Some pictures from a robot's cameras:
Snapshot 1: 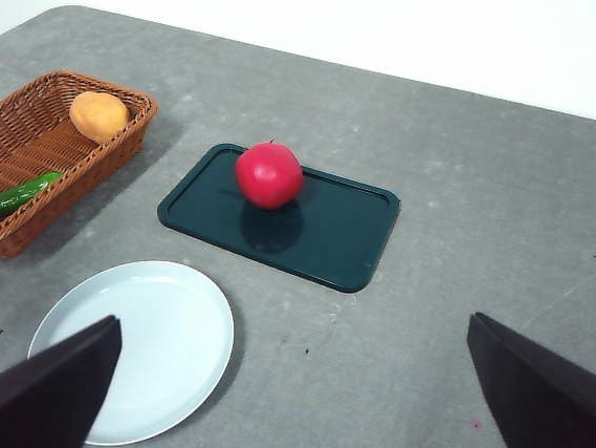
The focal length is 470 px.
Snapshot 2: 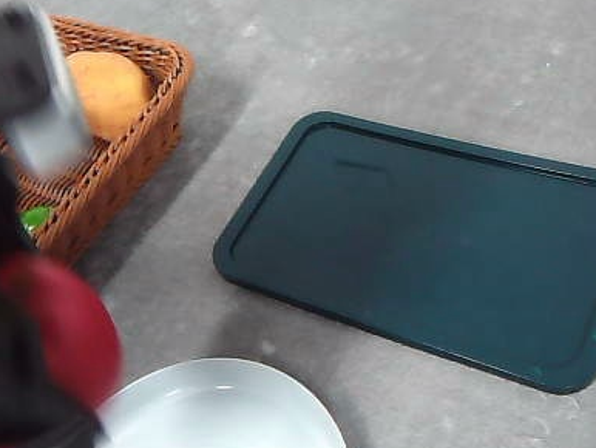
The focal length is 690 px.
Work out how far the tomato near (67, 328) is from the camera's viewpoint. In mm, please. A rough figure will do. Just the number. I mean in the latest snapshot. 278
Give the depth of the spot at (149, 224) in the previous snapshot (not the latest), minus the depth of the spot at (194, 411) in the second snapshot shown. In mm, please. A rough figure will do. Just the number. 137
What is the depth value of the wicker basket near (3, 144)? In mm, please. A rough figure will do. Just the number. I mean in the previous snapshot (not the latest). 618
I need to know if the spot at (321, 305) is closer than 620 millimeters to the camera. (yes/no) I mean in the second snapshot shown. yes
